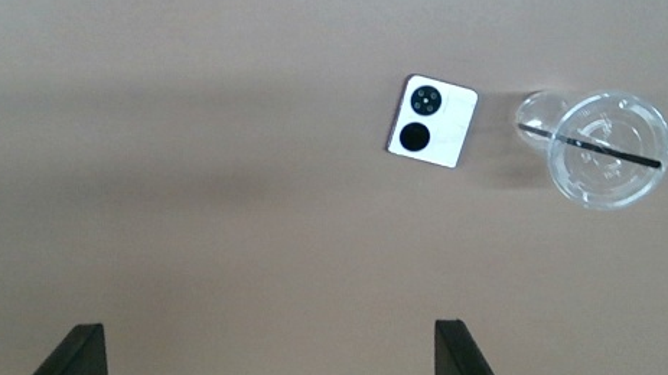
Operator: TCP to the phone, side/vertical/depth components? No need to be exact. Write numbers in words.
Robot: Fifteen centimetres right, three centimetres up, forty-two centimetres forward
